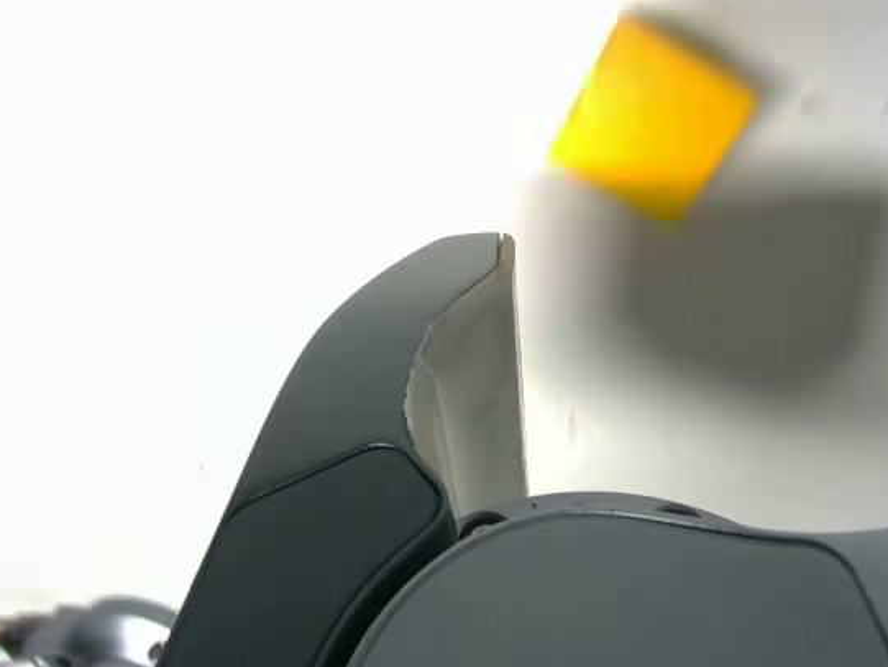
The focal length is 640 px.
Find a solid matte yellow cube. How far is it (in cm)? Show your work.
Location: (655, 119)
Opposite edges: (617, 192), (692, 53)
Size in the image = √((692 - 617)² + (192 - 53)²) = 158 px
True size ≈ 3.9 cm
Distance from the camera = focal length · true size / size in the image = 640 · 3.9 / 158 = 15.8 cm
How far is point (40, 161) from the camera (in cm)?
24.9
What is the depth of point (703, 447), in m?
0.257
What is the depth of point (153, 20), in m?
0.214
